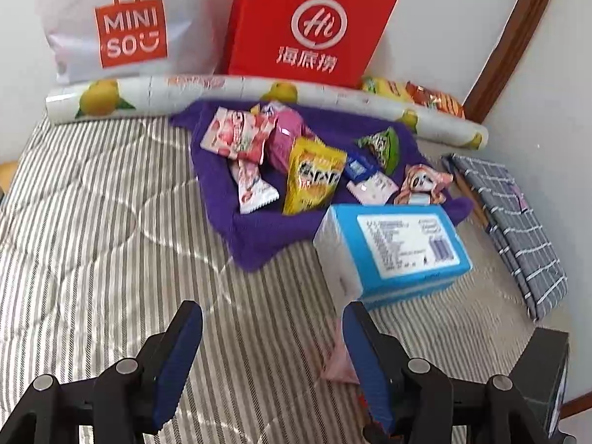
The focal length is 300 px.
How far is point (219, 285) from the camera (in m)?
0.261
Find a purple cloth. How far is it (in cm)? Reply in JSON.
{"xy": [254, 236], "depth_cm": 26.5}
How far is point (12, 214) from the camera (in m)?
0.236
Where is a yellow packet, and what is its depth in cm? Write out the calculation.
Pixel: (317, 165)
Edge pixels: (311, 208), (319, 140)
Span in pixels = √((319 - 311)² + (208 - 140)²) = 68 px
Real span ≈ 6.8 cm
Depth = focal length × real span / span in pixels = 300 × 6.8 / 68 = 30.0 cm
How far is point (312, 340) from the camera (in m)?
0.248
